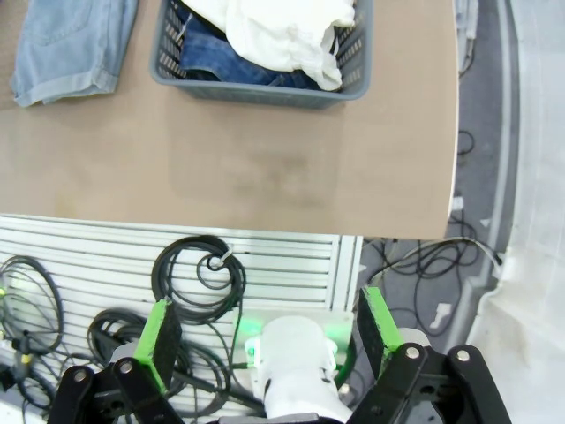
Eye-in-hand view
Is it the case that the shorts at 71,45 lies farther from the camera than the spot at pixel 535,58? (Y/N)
N
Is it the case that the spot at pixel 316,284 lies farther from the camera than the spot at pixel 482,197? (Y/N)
N
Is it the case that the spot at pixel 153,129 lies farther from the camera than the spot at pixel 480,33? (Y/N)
N
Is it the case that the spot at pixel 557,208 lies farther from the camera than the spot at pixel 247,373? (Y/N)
Y
